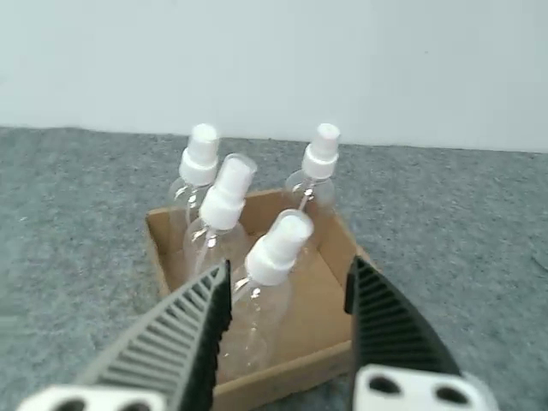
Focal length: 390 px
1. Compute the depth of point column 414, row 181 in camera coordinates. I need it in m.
The depth is 0.499 m.
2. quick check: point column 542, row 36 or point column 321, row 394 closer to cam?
Point column 321, row 394 is in front.
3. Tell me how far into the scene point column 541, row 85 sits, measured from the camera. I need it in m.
Somewhere near 0.530 m.
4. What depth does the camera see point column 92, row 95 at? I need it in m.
0.437 m or so.
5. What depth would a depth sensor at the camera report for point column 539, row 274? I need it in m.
Its depth is about 0.412 m.
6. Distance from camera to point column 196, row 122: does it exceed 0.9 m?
No.
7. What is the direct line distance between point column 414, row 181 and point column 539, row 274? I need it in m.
roughly 0.170 m
